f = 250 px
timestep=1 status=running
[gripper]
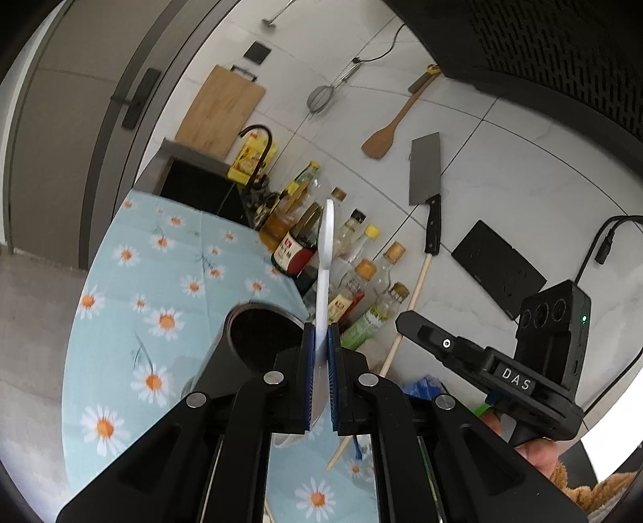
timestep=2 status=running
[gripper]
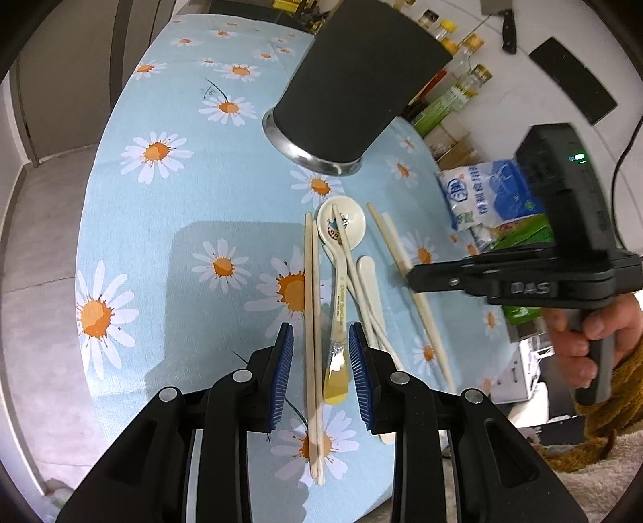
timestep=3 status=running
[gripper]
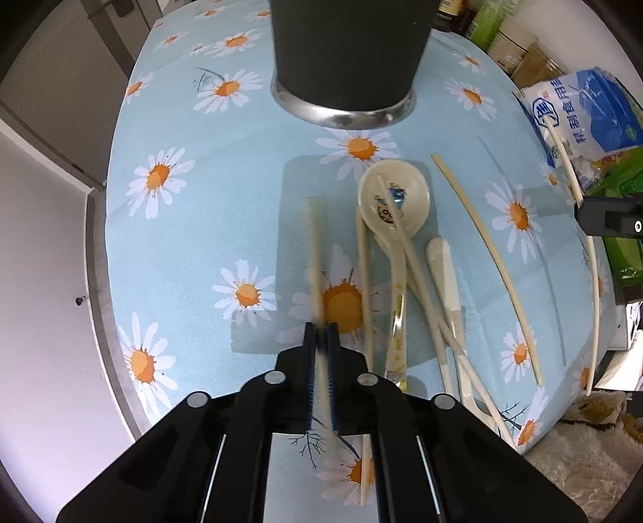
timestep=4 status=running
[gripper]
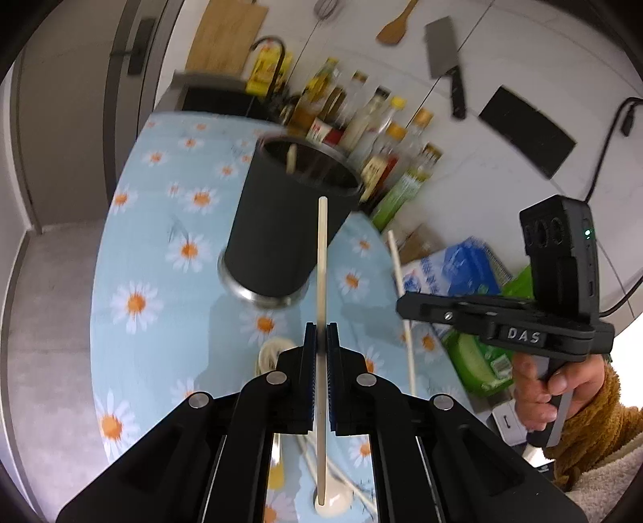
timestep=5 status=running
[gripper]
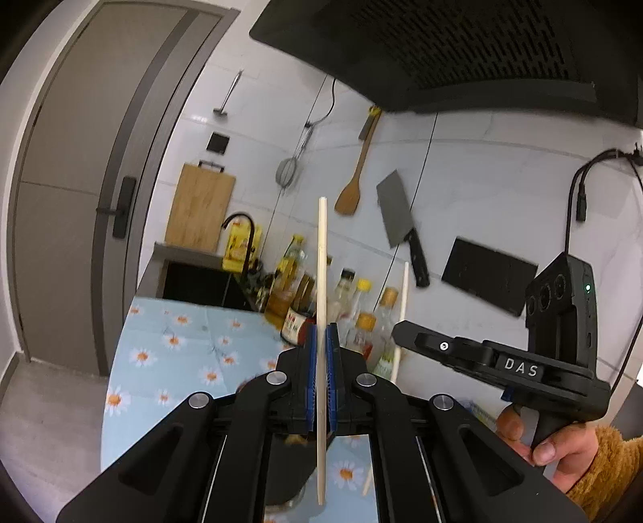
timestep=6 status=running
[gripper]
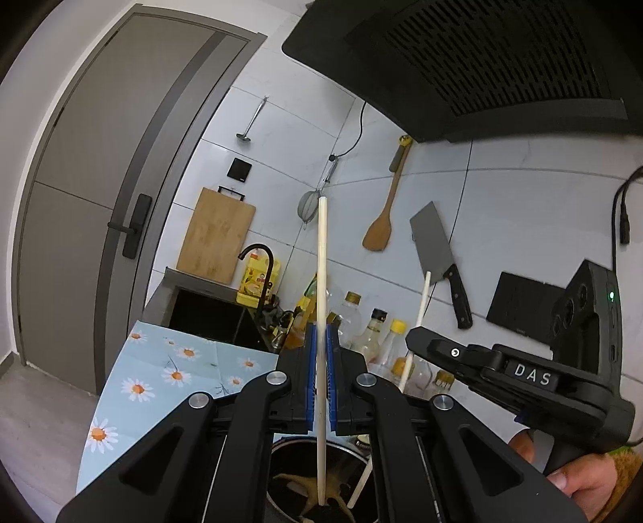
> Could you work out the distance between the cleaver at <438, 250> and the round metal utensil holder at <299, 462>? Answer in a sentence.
My estimate is 18 inches.
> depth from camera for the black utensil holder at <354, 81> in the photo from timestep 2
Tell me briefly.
Estimated at 6 inches.
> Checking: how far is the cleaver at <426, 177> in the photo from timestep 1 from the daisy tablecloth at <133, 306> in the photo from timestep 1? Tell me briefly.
Looks like 24 inches.
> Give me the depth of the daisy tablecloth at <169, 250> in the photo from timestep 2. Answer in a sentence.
That's 5 inches.
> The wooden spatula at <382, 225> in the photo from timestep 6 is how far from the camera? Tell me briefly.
Somewhere near 26 inches.
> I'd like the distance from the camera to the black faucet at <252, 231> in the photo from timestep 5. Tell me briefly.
40 inches.
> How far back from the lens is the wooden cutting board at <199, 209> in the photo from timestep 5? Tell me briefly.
Approximately 39 inches.
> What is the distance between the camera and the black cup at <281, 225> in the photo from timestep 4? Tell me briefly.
Around 8 inches.
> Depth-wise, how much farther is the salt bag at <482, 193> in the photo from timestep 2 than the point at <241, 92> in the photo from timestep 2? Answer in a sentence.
The salt bag at <482, 193> in the photo from timestep 2 sits 4 inches further back.
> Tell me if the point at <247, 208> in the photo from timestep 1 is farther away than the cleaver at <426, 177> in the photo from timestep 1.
yes
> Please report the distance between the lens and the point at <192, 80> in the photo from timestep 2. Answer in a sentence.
The point at <192, 80> in the photo from timestep 2 sits about 8 inches away.
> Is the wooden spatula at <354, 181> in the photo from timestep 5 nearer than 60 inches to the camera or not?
yes
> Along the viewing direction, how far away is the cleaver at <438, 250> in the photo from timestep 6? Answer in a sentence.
The depth is 19 inches.
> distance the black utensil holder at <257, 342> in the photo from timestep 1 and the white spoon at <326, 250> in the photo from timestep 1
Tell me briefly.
Straight line: 7 inches.
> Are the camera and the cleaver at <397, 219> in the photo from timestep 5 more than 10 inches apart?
yes
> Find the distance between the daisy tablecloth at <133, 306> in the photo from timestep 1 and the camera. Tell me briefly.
Somewhere near 12 inches.
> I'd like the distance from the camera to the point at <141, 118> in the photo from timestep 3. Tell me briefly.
Looks like 6 inches.
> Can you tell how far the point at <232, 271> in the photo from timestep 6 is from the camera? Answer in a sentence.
It's about 41 inches away.
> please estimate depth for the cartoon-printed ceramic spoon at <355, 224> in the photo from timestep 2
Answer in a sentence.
The camera is 8 inches from the cartoon-printed ceramic spoon at <355, 224> in the photo from timestep 2.
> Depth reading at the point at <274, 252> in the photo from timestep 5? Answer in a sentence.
Its depth is about 43 inches.
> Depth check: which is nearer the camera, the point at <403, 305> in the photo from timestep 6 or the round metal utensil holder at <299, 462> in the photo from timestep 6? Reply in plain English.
The round metal utensil holder at <299, 462> in the photo from timestep 6, I think.
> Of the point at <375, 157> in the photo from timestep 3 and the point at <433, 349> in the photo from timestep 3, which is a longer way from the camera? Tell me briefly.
Farther: the point at <375, 157> in the photo from timestep 3
